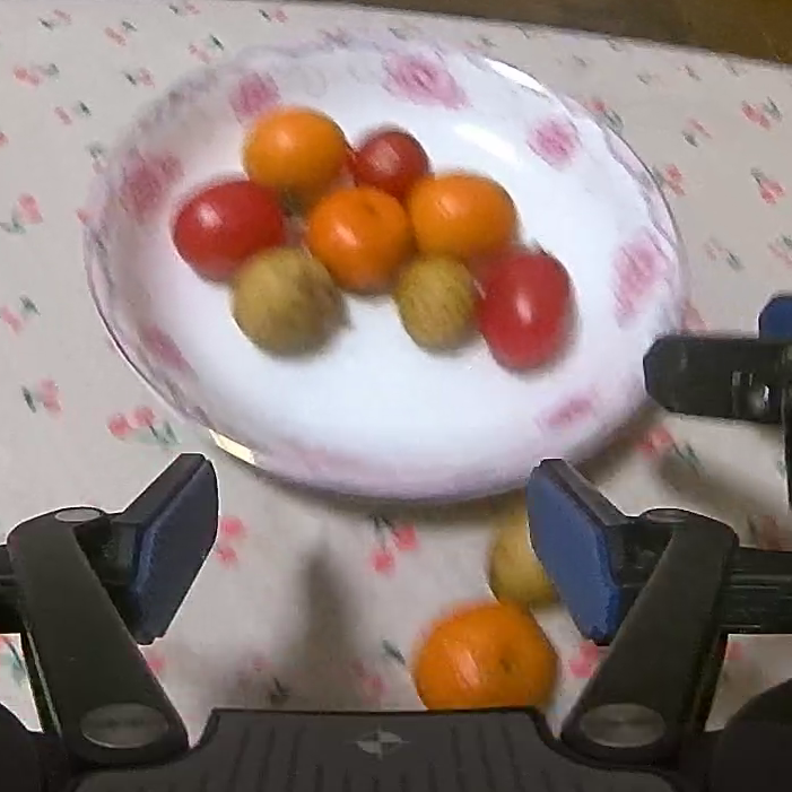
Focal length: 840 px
For grasp planning, which is the physically smaller object: the white flowered plate at (x=371, y=416) or the small yellow fruit at (x=434, y=293)?
small yellow fruit
To place the white flowered plate at (x=371, y=416) at the small yellow fruit at (x=434, y=293), would a person move it down or up in the picture?
up
